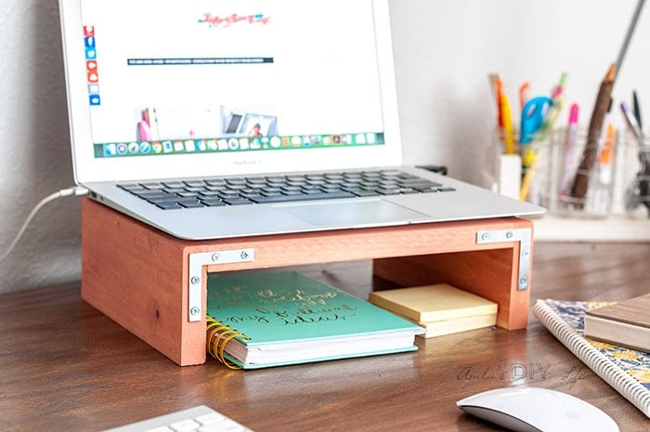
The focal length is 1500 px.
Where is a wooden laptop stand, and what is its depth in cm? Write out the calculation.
Pixel: (182, 268)
Endpoints: (82, 280), (531, 257)
Size in the image = √((531 - 82)² + (280 - 257)²) = 450 px
Real size ≈ 34.6 cm
Distance from the camera = focal length × real size / size in the image = 1500 × 34.6 / 450 = 115.3 cm
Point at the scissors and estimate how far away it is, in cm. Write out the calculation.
Pixel: (533, 117)
Endpoints: (521, 143), (543, 96)
Size in the image = √((543 - 521)² + (143 - 96)²) = 52 px
Real size ≈ 5.3 cm
Distance from the camera = focal length × real size / size in the image = 1500 × 5.3 / 52 = 152.9 cm
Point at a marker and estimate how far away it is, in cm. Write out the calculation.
Pixel: (570, 149)
Endpoints: (565, 193), (575, 103)
Size in the image = √((575 - 565)² + (193 - 103)²) = 91 px
Real size ≈ 9.3 cm
Distance from the camera = focal length × real size / size in the image = 1500 × 9.3 / 91 = 153.3 cm
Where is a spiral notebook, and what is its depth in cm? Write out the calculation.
Pixel: (294, 320)
Endpoints: (207, 313), (422, 332)
Size in the image = √((422 - 207)² + (332 - 313)²) = 216 px
Real size ≈ 16.5 cm
Distance from the camera = focal length × real size / size in the image = 1500 × 16.5 / 216 = 114.6 cm
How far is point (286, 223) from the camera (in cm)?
112.6
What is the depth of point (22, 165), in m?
1.29
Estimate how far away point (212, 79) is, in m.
1.28
